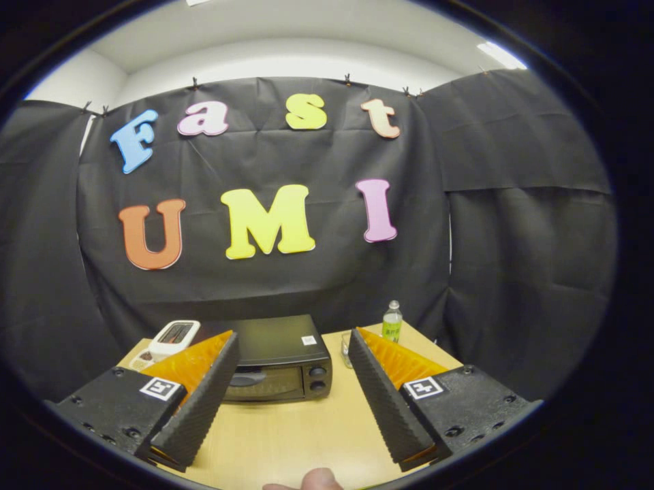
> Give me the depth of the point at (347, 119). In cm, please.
around 95.8 centimetres
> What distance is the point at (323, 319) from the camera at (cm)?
around 92.7 centimetres
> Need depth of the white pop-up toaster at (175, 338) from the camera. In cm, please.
around 47.0 centimetres
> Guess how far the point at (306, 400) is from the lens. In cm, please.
around 43.9 centimetres
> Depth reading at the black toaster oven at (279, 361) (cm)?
around 39.9 centimetres
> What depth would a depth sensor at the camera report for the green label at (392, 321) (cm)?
around 66.7 centimetres
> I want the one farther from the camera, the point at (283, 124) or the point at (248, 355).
the point at (283, 124)
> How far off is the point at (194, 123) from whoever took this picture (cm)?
around 70.9 centimetres
